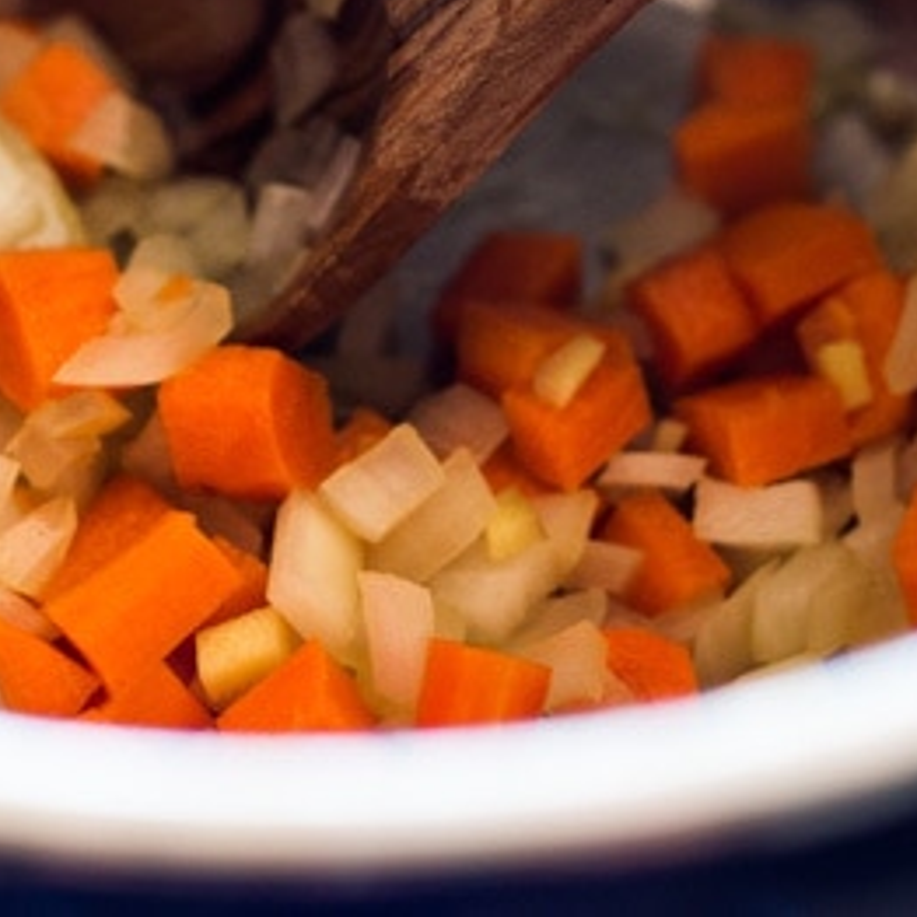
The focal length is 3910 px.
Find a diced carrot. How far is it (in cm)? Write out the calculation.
Location: (145, 596)
Edge pixels: (71, 642), (218, 547)
Size in the image = sqrt((218 - 71)^2 + (642 - 547)^2) = 175 px
Physical size ≈ 1.4 cm
Distance = focal length * physical size / size in the image = 3910 * 1.4 / 175 = 31.3 cm
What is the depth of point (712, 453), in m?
0.341
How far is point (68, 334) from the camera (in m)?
0.333
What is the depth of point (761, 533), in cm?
33.3
